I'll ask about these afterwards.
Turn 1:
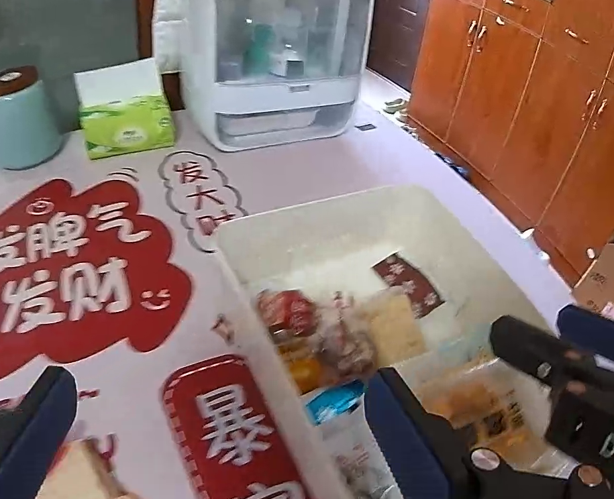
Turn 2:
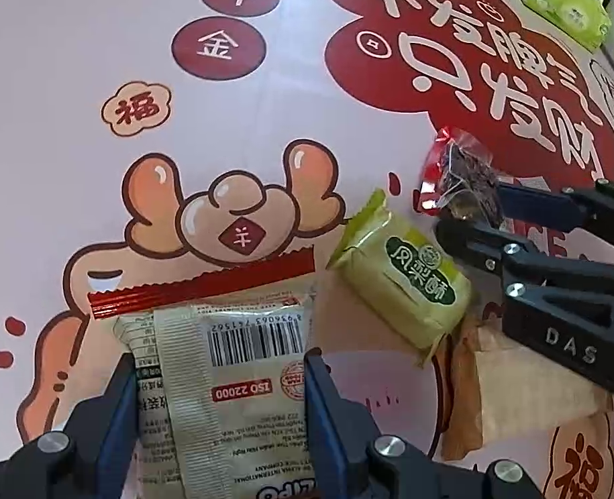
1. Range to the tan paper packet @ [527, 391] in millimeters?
163 millimeters.
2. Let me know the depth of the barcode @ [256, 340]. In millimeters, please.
109 millimeters.
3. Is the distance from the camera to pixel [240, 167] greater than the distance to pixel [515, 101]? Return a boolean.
False
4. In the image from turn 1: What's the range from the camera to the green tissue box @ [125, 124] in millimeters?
506 millimeters.
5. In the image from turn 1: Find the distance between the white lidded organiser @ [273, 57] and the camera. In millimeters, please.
506 millimeters.
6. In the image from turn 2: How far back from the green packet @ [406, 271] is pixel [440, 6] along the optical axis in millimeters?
149 millimeters.
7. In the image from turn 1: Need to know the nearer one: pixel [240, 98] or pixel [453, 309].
Pixel [453, 309].
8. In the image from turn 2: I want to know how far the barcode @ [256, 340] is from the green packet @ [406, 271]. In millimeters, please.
80 millimeters.
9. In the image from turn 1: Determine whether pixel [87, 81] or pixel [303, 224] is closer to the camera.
Pixel [303, 224].
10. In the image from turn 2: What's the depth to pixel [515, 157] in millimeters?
246 millimeters.
